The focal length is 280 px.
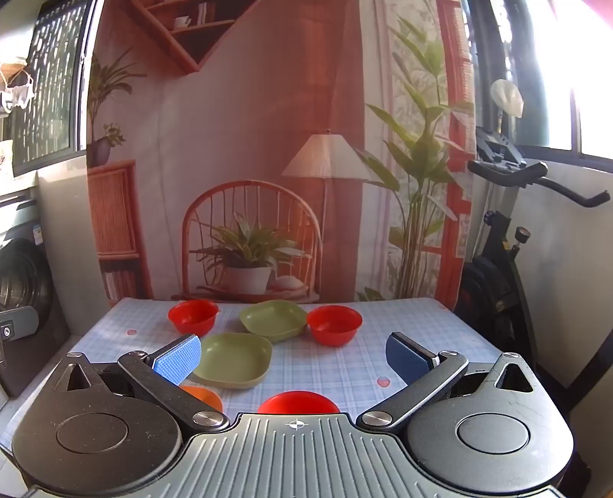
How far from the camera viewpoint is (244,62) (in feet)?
2.085

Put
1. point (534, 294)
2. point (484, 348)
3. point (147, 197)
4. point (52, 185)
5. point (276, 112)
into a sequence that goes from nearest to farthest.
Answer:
point (484, 348) < point (276, 112) < point (147, 197) < point (534, 294) < point (52, 185)

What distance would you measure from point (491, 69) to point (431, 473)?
1.662 meters

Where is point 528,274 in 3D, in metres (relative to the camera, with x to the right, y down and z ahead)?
(0.899, 0.026, 0.825)

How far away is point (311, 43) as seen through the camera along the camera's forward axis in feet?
2.034

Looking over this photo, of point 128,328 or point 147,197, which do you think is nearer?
point 128,328

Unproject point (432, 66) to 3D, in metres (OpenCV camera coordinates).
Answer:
(0.424, -0.612, 0.638)

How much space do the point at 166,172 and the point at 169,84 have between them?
269mm

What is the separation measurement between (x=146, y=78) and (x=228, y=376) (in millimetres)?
832

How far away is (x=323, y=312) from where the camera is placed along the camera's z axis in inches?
25.37

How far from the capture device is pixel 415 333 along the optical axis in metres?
0.614

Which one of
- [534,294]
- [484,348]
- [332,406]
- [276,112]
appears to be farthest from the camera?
[534,294]

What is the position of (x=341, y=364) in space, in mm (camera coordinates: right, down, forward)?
(93, 189, 532)

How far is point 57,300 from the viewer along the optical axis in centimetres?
123.6

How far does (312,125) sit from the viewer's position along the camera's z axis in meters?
0.709

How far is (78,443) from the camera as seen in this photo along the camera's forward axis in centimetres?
3.8

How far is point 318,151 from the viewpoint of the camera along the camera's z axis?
735 mm

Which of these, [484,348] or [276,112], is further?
[276,112]

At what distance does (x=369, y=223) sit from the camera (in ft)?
2.690

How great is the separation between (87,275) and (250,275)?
102.1 cm

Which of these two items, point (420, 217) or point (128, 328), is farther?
point (420, 217)

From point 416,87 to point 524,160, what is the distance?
0.486 metres

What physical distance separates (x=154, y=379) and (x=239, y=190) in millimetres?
747
